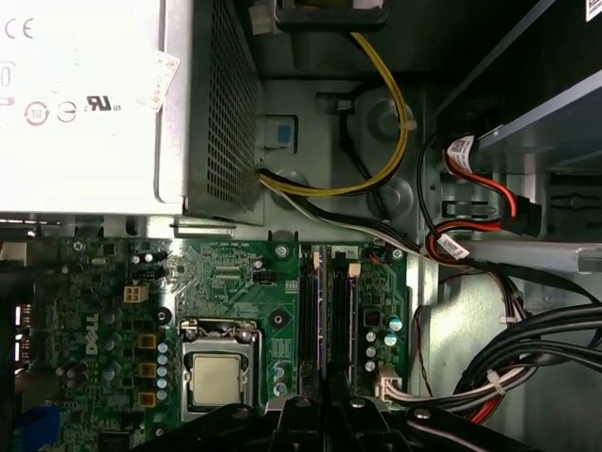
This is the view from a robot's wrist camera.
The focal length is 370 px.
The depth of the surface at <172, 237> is 24.2 cm.
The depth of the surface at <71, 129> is 9.7 cm.
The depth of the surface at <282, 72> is 24.0 cm.
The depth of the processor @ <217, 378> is 23.1 cm.
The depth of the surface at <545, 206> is 23.7 cm.
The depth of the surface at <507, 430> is 24.8 cm.
